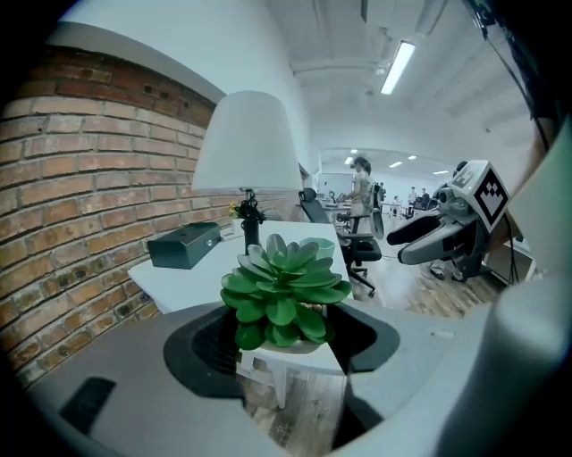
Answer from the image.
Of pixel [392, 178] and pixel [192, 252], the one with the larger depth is pixel [392, 178].
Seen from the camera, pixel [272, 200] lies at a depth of 141.6 cm.
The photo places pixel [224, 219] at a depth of 76.6 cm.
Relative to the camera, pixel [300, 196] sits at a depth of 141.8 cm.
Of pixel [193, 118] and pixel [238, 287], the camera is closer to pixel [238, 287].
